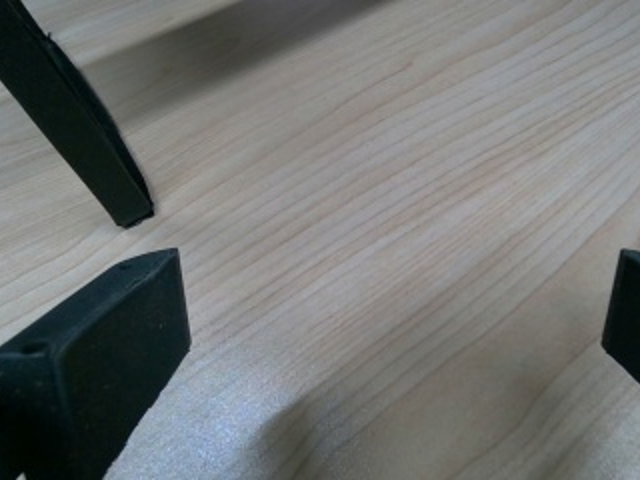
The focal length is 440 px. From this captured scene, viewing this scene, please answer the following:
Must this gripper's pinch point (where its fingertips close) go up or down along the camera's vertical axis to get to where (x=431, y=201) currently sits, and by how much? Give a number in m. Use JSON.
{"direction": "up", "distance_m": 0.027}

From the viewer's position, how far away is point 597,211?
19.1 cm

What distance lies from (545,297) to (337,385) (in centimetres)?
9.1

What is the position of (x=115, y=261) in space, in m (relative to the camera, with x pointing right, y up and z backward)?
(-0.105, -0.011, -0.231)

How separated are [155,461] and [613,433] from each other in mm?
161

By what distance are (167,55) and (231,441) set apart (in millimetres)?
321

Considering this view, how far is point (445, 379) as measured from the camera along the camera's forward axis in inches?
6.26

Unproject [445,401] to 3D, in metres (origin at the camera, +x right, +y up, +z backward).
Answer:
(0.046, -0.058, -0.154)

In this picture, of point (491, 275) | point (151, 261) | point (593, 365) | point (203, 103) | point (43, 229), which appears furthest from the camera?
point (203, 103)

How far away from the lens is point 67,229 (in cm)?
25.4

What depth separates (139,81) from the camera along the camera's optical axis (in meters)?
0.349

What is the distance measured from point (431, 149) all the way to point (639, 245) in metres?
0.111

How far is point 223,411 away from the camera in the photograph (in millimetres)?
169

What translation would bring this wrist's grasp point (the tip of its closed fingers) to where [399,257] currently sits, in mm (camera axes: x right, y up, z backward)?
(19, 0, -85)

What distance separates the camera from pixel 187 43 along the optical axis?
0.376 m

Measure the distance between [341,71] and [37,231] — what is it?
21.5 centimetres

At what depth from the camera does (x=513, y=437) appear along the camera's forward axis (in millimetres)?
143

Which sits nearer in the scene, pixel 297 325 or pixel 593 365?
pixel 593 365

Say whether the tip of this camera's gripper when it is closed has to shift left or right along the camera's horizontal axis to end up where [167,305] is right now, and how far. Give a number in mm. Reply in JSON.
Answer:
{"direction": "left", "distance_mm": 47}

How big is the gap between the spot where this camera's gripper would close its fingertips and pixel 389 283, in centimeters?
8.0

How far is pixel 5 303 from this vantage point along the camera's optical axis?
0.744 feet

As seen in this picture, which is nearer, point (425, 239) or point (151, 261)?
point (151, 261)

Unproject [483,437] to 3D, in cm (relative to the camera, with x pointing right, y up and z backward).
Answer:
(5.6, -6.8, -14.5)

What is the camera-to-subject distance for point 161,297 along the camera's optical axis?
84 mm

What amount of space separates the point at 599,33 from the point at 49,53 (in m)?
0.318

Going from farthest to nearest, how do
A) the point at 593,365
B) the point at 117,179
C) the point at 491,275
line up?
1. the point at 117,179
2. the point at 491,275
3. the point at 593,365

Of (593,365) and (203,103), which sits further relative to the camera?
(203,103)
